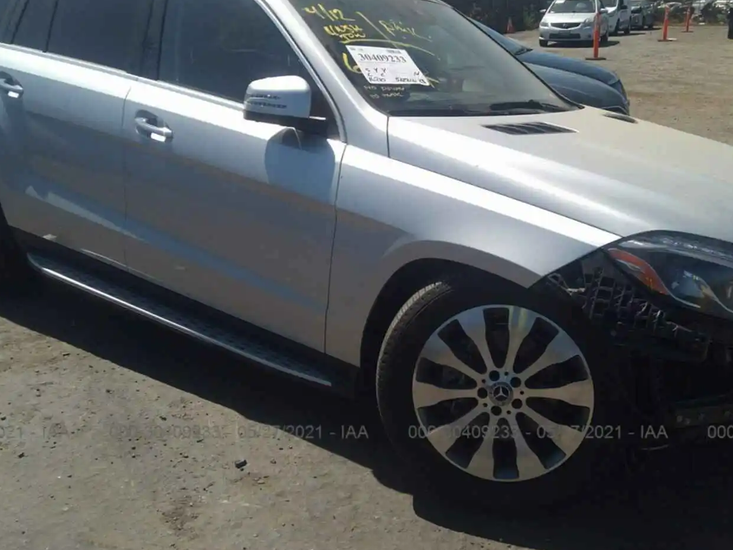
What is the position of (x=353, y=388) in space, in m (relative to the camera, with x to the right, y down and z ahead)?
(-0.05, 0.41, 3.50)

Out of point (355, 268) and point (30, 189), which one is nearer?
point (355, 268)

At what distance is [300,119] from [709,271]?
1534mm

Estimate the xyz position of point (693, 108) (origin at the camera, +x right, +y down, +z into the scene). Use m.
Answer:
(4.67, -2.38, 13.21)

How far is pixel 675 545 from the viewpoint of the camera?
122 inches

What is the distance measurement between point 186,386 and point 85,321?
1021 millimetres

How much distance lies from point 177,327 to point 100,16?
1587 mm

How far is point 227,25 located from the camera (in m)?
3.92

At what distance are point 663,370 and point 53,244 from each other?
296 centimetres

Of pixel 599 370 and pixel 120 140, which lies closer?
pixel 599 370

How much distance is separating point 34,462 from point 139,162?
4.18 feet

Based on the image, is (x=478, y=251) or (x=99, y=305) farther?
(x=99, y=305)

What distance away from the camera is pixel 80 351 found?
15.1 feet

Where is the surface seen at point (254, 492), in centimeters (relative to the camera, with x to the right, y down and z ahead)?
(-40, 77, 344)

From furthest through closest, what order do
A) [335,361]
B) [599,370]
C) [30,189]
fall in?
[30,189]
[335,361]
[599,370]

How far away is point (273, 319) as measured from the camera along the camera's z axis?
367 cm

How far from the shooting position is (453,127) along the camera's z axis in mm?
3423

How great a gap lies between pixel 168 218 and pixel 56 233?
85 cm

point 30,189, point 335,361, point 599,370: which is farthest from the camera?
point 30,189

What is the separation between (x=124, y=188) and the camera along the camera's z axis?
162 inches

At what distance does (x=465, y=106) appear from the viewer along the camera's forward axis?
3.77 m

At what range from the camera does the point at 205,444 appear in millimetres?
3747

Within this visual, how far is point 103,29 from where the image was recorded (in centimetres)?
439
